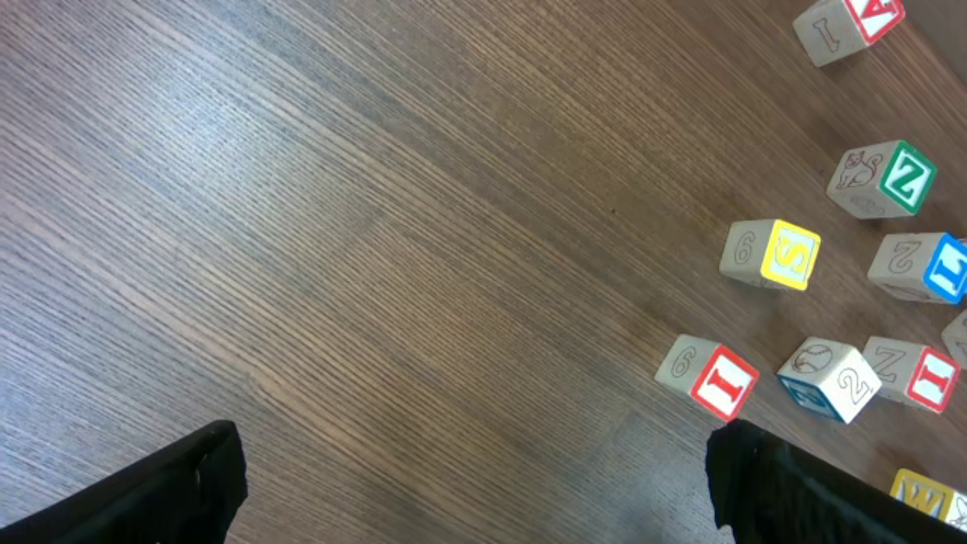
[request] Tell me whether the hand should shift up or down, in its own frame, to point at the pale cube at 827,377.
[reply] In gripper coordinates, pointing straight at the pale cube at 827,377 requires the gripper to move down.
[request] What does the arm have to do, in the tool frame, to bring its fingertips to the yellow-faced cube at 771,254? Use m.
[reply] Go 0.141 m right, 0.025 m down and 0.149 m forward.
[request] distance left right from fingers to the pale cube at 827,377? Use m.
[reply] About 0.179 m right.
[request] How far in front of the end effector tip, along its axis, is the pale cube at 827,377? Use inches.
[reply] Looks like 5.2 in.
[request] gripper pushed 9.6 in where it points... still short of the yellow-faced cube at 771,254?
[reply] nope
